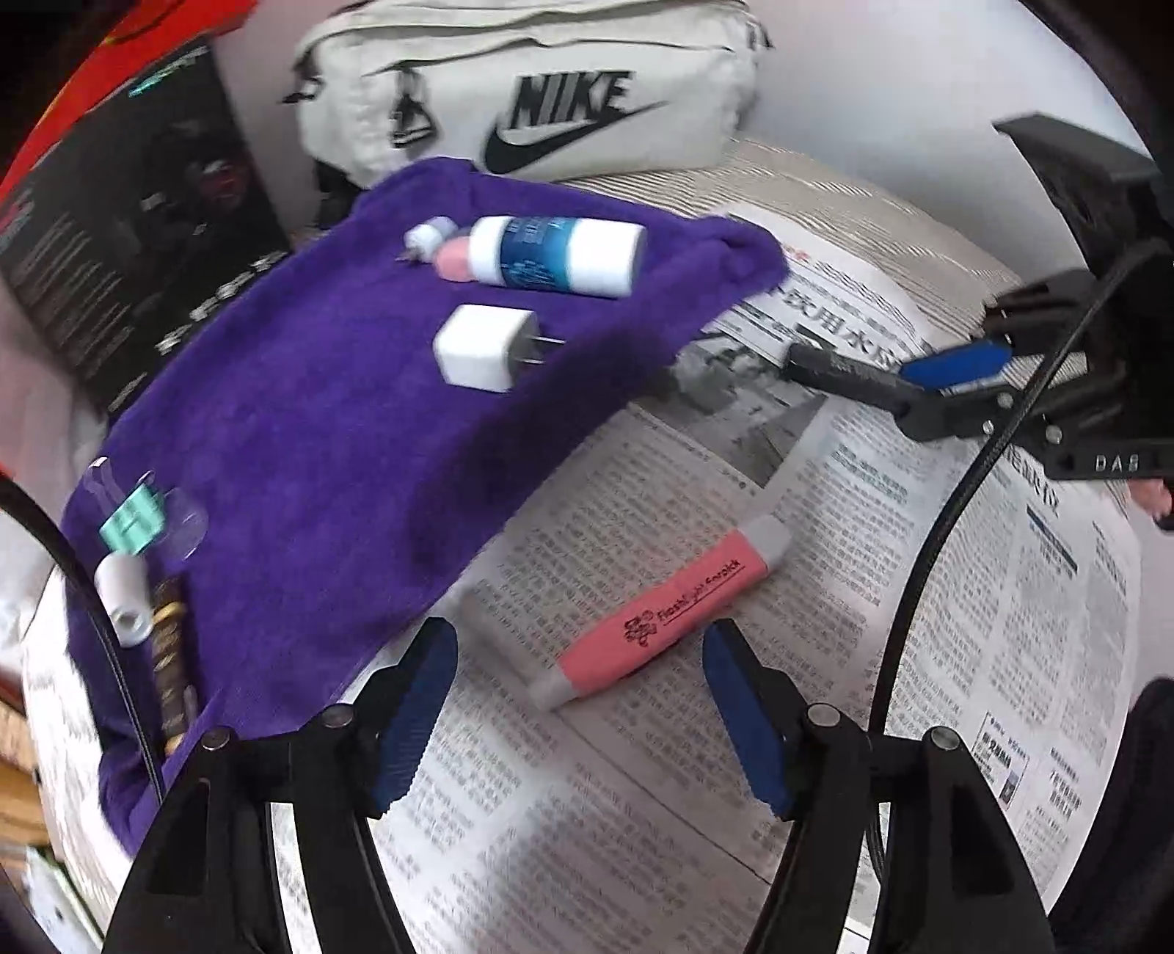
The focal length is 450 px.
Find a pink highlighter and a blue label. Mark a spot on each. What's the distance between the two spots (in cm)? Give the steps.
Pink highlighter: pixel (661, 610), depth: about 12.0 cm
Blue label: pixel (555, 255), depth: about 16.9 cm
Gap across the image: about 13.8 cm
Depth gap = 16.9 - 12.0 = 4.9 cm
Total distance = sqrt(gap across the image^2 + depth gap^2) = sqrt(13.8^2 + 4.9^2) = 14.6 cm
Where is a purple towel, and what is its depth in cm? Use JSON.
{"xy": [309, 426], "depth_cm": 17.1}
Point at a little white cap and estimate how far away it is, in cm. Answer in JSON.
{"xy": [426, 239], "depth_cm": 20.8}
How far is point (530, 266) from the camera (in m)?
0.176
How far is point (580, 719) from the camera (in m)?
0.117
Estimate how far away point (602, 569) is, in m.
0.138
